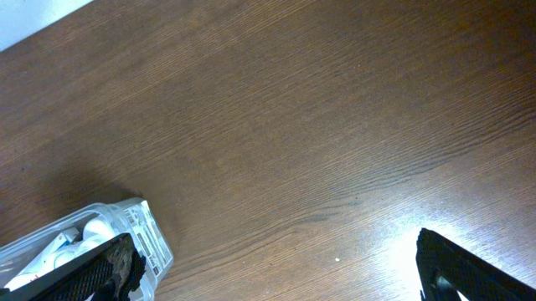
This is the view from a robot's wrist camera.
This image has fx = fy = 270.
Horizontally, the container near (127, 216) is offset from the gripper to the left.
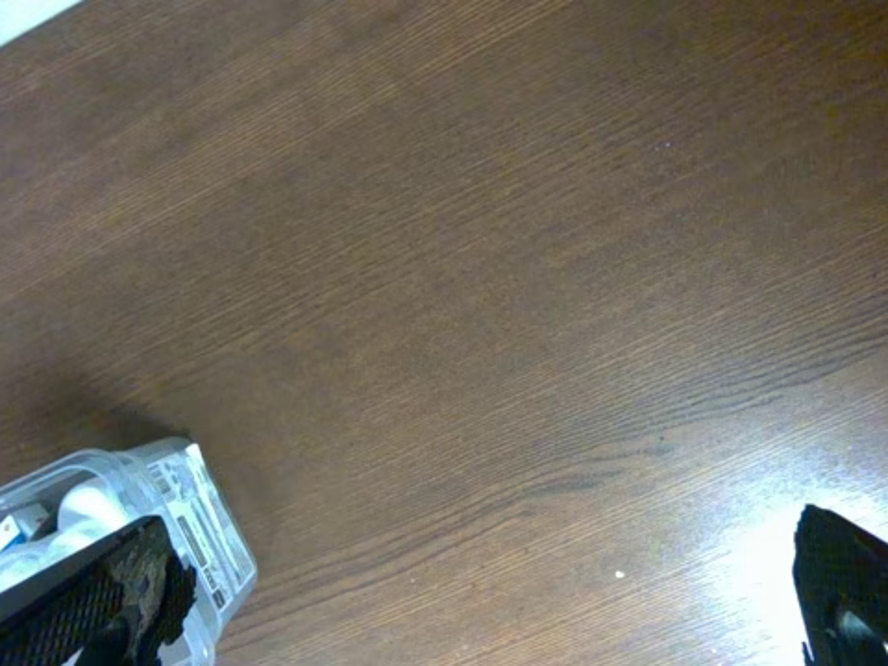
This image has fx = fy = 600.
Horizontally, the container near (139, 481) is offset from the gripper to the left.
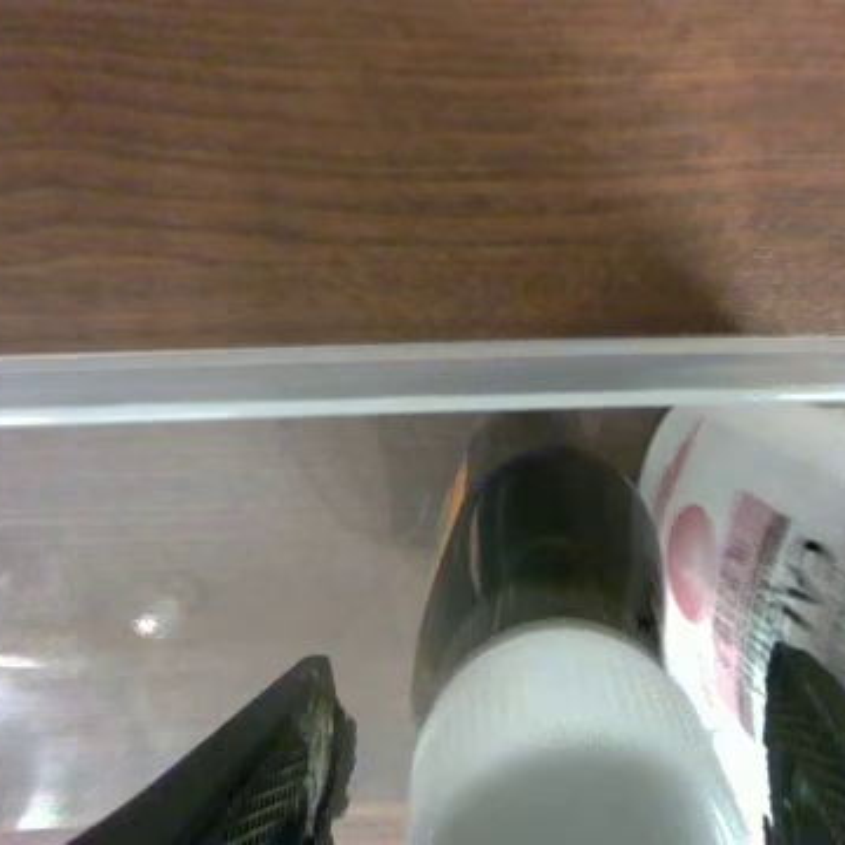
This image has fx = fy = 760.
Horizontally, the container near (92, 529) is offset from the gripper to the left.
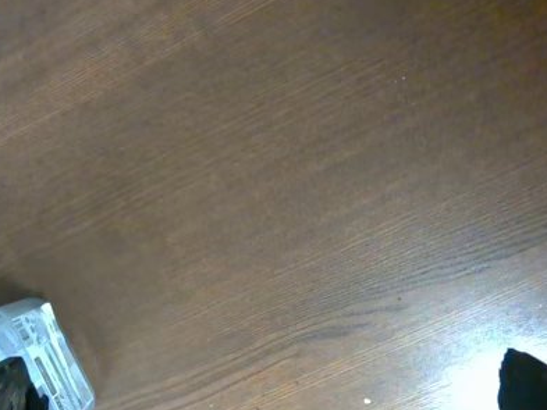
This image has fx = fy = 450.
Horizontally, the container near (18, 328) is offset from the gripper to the left.
